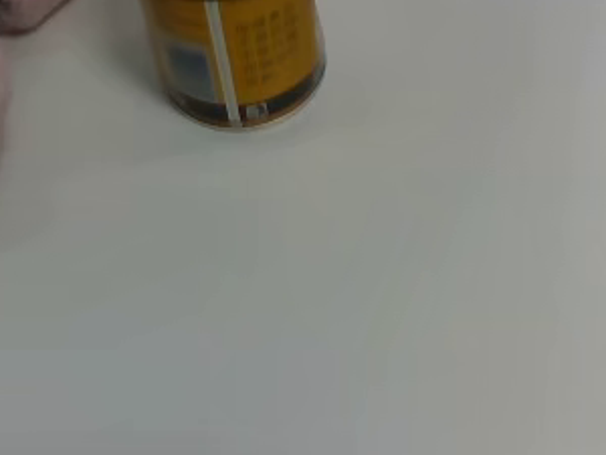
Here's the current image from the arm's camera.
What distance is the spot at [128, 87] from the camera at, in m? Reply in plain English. In this image, the depth of the spot at [128, 87] is roughly 0.448 m.
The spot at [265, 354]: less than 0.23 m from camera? no
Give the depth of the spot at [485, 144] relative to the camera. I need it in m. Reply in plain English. The spot at [485, 144] is at a depth of 0.421 m.
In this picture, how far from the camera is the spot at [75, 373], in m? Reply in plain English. The camera sees the spot at [75, 373] at a depth of 0.379 m.
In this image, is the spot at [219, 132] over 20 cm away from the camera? yes
